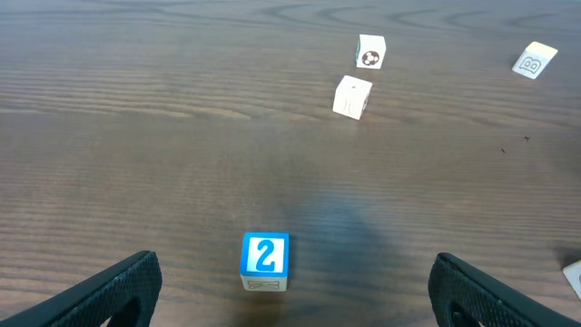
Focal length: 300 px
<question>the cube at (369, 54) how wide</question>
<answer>0.033 m</answer>
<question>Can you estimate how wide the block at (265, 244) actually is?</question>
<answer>0.029 m</answer>
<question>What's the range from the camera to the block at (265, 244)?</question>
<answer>0.190 m</answer>
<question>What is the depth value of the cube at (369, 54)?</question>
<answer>0.359 m</answer>
